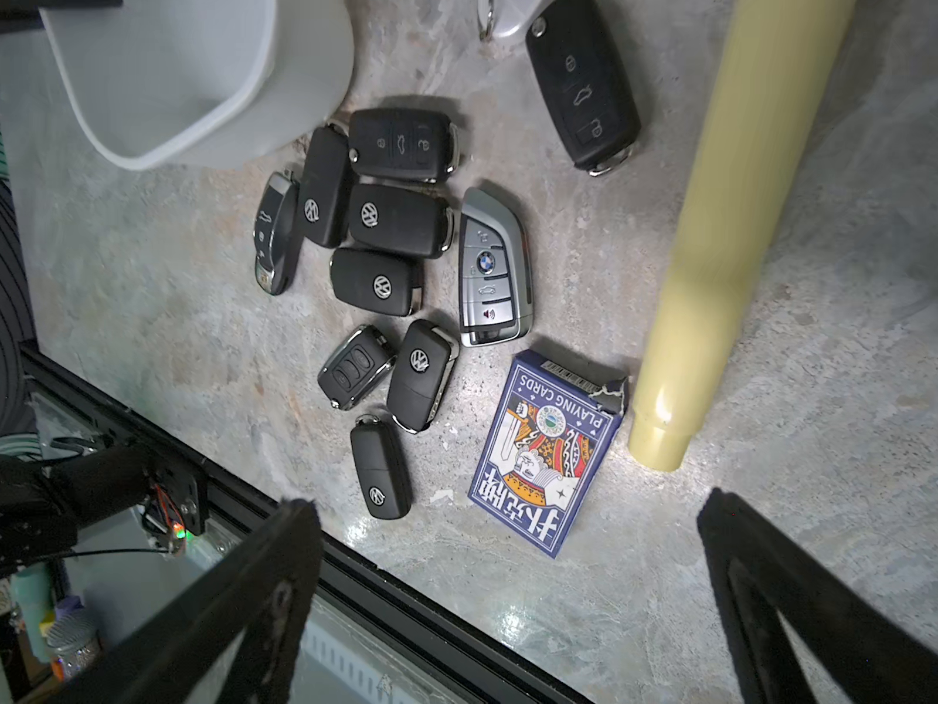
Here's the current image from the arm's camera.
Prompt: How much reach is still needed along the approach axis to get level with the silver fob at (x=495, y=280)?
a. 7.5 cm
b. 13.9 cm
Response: b. 13.9 cm

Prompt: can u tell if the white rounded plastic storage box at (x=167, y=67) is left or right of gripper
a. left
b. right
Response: a. left

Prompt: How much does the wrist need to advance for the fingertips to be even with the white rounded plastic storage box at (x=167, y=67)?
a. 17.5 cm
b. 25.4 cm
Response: b. 25.4 cm

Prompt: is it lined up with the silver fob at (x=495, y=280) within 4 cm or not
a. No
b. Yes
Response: b. Yes

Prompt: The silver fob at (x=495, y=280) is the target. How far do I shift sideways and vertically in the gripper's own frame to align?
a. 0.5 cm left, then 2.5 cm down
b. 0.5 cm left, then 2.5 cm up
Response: b. 0.5 cm left, then 2.5 cm up

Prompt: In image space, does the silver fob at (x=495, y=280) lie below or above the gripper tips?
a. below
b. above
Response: b. above

